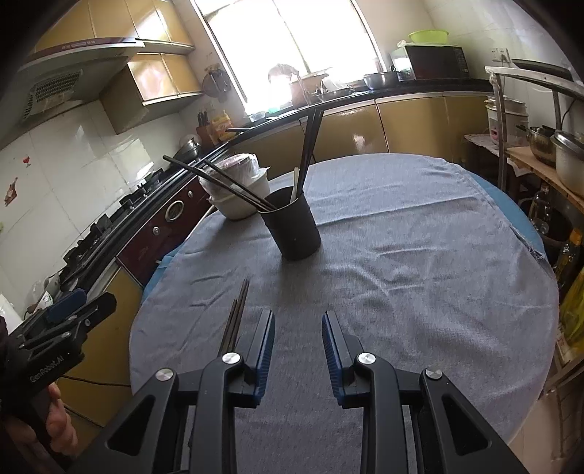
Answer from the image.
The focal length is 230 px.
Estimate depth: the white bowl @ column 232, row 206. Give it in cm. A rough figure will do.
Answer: 56 centimetres
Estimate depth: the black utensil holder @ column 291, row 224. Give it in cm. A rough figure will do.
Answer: 34 centimetres
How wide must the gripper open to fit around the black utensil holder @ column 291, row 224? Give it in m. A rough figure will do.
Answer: 0.07 metres
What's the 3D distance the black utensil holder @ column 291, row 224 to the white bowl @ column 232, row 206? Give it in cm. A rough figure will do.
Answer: 28 centimetres
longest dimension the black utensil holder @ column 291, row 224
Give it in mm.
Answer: 127 millimetres
